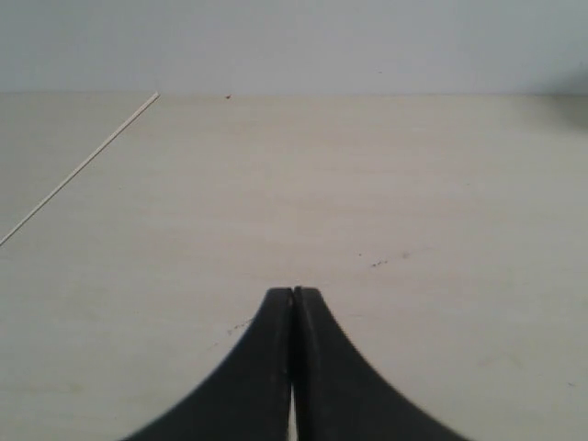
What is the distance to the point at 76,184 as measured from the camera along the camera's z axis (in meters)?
0.51

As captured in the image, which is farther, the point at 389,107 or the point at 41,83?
the point at 41,83

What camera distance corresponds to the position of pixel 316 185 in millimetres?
473

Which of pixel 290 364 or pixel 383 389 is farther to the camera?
pixel 290 364

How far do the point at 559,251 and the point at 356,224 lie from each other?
0.543 ft

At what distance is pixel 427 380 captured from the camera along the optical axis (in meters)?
0.28

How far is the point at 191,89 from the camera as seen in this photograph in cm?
68.1

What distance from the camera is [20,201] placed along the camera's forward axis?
0.48 metres

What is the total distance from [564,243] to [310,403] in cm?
37.6

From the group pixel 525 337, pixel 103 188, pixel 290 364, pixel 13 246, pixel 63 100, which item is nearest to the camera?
pixel 290 364

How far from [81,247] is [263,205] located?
0.563 feet

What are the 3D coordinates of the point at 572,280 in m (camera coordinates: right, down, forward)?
(0.211, 0.060, 0.343)

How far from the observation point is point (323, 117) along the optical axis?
0.60 m

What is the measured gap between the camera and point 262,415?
0.06 m

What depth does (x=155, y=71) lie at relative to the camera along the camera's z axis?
67.1 centimetres

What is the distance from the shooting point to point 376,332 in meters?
0.32

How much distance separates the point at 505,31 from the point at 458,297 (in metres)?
0.39

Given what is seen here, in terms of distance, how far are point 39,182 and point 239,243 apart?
268mm

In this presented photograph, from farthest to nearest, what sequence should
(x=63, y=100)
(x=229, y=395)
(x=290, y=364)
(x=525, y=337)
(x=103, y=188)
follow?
(x=63, y=100) > (x=103, y=188) > (x=525, y=337) > (x=290, y=364) > (x=229, y=395)

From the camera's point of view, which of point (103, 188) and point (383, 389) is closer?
point (383, 389)

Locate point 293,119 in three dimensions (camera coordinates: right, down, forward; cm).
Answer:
(0.2, -10.8, 60.5)

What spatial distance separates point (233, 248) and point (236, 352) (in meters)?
0.32

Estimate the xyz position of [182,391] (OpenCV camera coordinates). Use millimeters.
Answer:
(-70, 122, 291)
